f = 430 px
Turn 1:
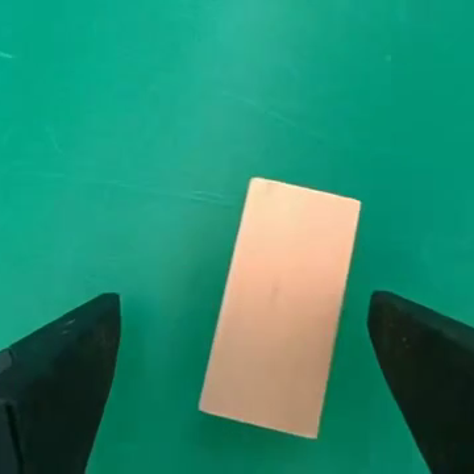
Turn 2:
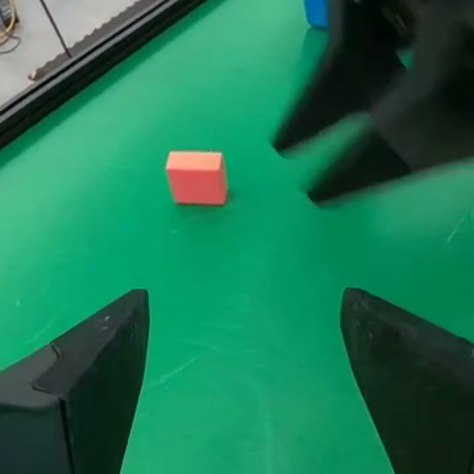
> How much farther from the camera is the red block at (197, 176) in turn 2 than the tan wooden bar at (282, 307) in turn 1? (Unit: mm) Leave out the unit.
144
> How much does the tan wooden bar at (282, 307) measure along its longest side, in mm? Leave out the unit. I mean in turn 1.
58
